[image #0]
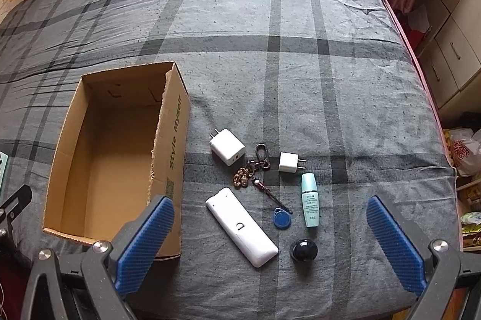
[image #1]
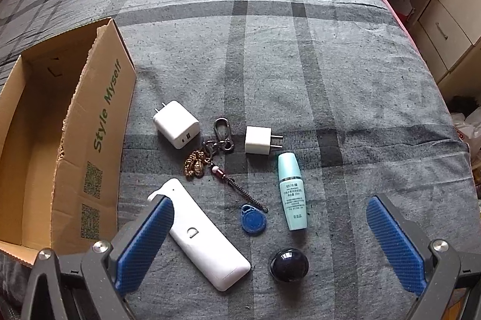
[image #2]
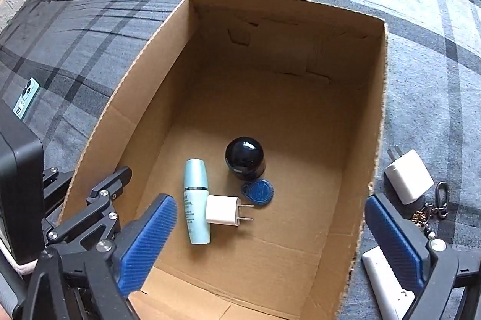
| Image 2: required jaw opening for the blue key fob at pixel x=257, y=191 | 0.03 meters |
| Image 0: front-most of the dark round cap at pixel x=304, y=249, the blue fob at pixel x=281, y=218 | the dark round cap |
